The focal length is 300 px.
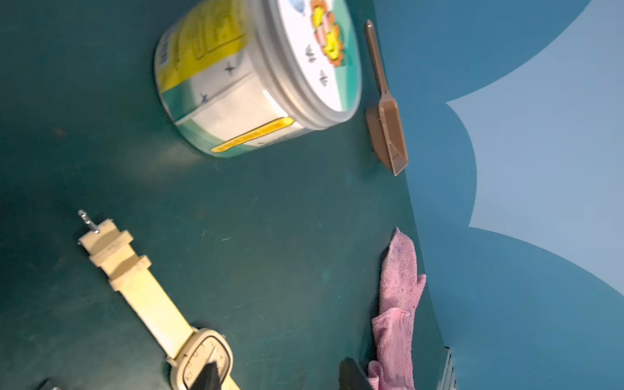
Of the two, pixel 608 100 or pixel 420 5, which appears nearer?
pixel 608 100

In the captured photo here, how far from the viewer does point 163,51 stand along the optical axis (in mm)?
153

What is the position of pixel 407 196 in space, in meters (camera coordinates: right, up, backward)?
(0.161, -0.004, -0.535)

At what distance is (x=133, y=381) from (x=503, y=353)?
671mm

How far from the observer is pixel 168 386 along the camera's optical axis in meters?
0.145

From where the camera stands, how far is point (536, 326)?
22.01 inches

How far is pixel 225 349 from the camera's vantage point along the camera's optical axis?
0.560 ft

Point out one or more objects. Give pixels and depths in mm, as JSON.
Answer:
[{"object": "dial", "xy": [196, 352], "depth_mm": 155}]

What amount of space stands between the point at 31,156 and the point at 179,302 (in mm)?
94

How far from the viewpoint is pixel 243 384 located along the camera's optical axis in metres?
0.187

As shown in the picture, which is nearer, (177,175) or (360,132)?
(177,175)

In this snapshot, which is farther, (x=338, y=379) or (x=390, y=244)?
(x=390, y=244)

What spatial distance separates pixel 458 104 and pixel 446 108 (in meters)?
0.018

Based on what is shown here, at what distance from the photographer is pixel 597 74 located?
44.6cm

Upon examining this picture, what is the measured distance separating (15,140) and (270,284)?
16.5 centimetres

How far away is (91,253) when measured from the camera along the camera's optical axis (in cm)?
12.0

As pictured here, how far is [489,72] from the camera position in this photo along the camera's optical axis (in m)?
0.499

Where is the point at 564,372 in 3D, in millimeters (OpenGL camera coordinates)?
(430, -284, -556)
